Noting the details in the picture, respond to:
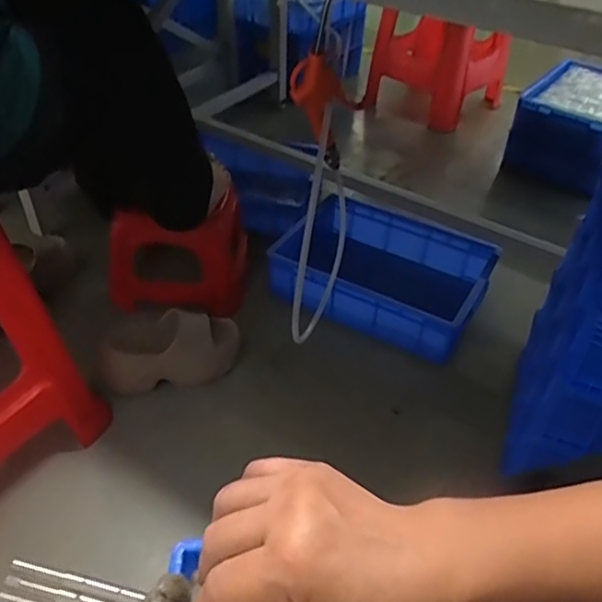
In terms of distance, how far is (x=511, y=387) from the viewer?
109.8 centimetres

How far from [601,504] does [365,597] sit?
0.148 meters

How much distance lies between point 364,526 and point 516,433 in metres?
0.711

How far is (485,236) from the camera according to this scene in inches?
48.61

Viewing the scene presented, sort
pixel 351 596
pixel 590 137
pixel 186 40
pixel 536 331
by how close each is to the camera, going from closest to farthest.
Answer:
1. pixel 351 596
2. pixel 536 331
3. pixel 590 137
4. pixel 186 40

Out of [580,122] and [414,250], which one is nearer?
[414,250]

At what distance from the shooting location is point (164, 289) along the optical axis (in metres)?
1.116

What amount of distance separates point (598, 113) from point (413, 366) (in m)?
0.973

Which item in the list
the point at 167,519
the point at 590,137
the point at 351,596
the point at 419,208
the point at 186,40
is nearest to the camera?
the point at 351,596

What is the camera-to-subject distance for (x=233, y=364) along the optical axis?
1.065 meters

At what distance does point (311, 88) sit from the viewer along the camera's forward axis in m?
0.693

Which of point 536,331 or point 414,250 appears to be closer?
point 536,331

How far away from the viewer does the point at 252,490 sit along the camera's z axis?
0.302 m

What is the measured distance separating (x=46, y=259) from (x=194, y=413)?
0.464 m

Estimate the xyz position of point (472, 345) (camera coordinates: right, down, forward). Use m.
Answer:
(0.324, 0.084, 1.107)

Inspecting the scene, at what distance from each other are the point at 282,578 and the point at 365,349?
923 millimetres

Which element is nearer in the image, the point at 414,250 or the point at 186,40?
the point at 414,250

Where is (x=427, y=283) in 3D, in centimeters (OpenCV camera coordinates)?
(30.0, -4.0, 139.0)

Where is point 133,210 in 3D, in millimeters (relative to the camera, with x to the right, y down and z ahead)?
(-311, -168, 1087)

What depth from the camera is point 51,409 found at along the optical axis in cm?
86.0

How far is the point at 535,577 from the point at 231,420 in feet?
2.529

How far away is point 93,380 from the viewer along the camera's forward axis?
3.228ft

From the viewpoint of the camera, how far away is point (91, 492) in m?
0.877
